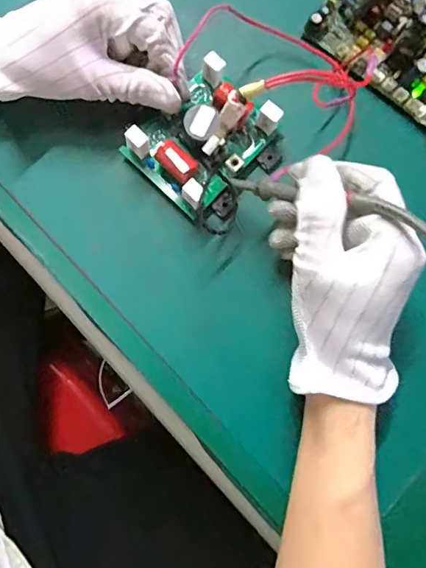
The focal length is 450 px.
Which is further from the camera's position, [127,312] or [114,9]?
[127,312]

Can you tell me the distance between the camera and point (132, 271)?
0.31 m

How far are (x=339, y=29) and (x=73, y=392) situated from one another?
0.53m

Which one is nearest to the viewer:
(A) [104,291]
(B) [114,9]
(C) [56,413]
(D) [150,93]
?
(B) [114,9]

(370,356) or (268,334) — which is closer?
(370,356)

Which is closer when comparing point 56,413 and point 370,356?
point 370,356

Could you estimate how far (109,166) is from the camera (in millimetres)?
308

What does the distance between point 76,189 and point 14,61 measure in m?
0.09

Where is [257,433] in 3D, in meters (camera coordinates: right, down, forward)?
(0.026, 0.090, 0.302)

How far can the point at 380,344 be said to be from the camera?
0.859 feet

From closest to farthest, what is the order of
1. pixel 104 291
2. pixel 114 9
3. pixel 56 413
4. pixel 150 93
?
pixel 114 9 → pixel 150 93 → pixel 104 291 → pixel 56 413

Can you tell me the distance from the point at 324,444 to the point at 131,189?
19.8cm

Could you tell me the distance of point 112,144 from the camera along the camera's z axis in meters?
0.31

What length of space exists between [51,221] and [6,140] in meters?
0.07

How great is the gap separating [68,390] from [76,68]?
0.46 m

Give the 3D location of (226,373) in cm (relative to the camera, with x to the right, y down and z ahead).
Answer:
(0.7, 5.5, 30.6)

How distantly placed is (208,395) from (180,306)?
0.193 feet

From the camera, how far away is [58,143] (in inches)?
12.04

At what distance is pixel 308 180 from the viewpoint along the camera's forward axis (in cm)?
24.6

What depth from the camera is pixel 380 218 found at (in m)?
0.24

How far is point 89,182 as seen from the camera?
307 millimetres

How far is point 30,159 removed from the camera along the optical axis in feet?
1.00

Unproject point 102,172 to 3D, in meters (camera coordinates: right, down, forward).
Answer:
(-0.080, -0.081, 0.308)
